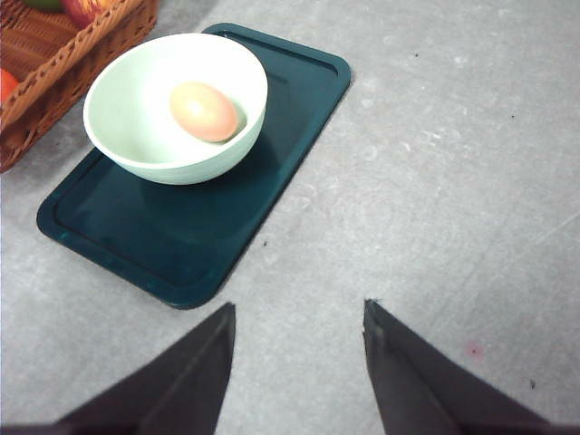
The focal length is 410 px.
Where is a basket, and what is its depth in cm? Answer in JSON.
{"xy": [55, 59], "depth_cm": 31.8}
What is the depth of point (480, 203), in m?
0.314
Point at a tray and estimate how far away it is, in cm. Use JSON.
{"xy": [174, 239], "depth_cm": 30.7}
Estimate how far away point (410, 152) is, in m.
0.341
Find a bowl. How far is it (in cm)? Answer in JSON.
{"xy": [128, 118], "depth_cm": 32.6}
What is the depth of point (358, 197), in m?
0.322
